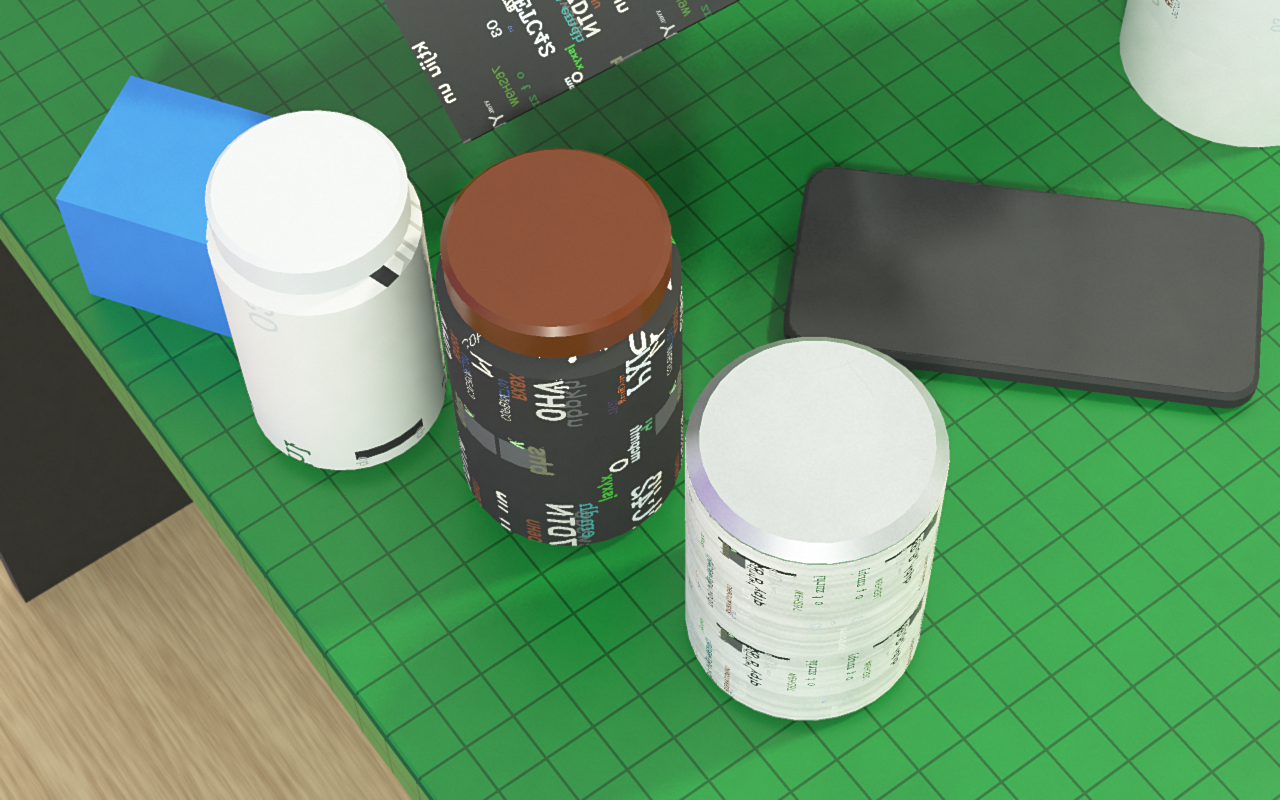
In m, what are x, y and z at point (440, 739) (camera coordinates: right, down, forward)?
(-0.061, 0.105, 0.766)

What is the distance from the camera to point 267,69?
0.91 metres

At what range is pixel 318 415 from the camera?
0.78 meters

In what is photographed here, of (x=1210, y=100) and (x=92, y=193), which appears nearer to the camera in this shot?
(x=92, y=193)

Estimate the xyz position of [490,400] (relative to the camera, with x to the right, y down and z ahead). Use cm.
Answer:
(-4.4, 0.0, 73.2)

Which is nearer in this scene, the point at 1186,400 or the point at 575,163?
the point at 575,163

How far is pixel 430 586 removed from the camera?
79.4cm

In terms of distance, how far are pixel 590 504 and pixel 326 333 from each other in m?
0.10

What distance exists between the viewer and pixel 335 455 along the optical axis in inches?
31.62

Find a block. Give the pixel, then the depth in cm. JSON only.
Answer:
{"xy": [152, 201], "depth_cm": 80.9}

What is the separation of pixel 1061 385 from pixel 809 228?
102mm

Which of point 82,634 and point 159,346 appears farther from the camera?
point 82,634

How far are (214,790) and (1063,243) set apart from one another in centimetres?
97.4

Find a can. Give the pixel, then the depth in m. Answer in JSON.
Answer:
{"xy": [811, 525], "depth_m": 0.678}

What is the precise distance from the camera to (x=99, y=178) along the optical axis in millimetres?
815

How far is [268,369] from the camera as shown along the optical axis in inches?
30.25

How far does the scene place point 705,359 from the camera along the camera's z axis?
0.84m

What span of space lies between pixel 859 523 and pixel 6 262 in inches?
35.86

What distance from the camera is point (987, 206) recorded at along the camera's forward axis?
0.86 m
